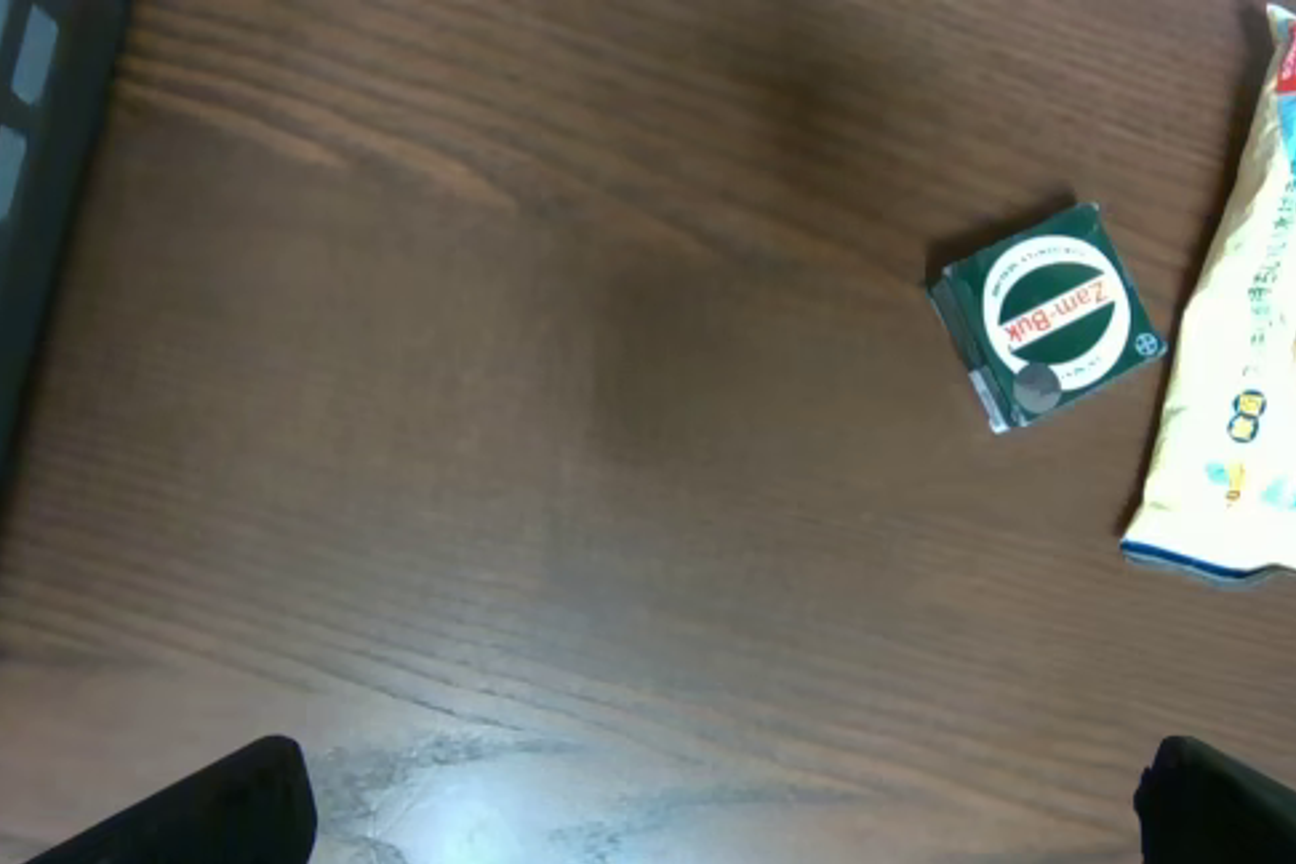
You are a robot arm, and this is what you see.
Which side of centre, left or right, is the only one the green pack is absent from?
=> left
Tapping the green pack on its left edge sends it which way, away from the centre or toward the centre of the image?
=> away from the centre
